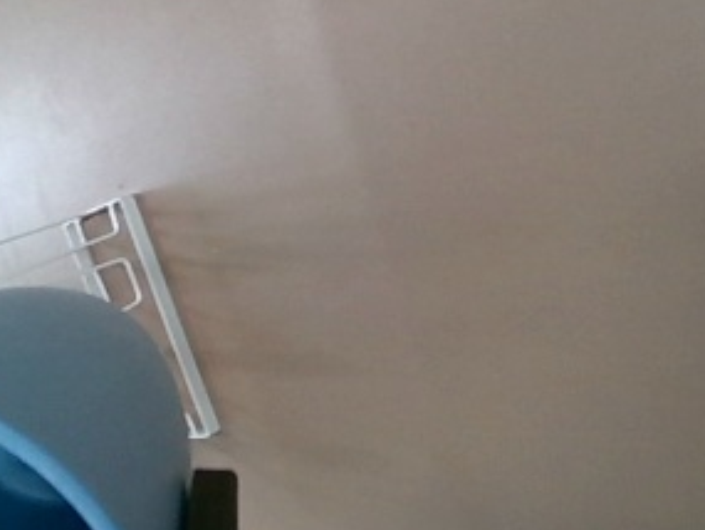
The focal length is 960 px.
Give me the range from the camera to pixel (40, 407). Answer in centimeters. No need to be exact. 13
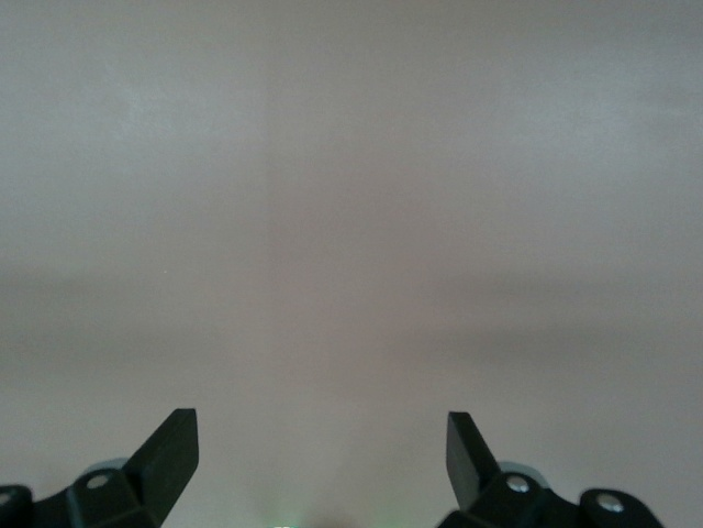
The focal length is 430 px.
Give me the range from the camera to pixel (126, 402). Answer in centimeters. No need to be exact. 60
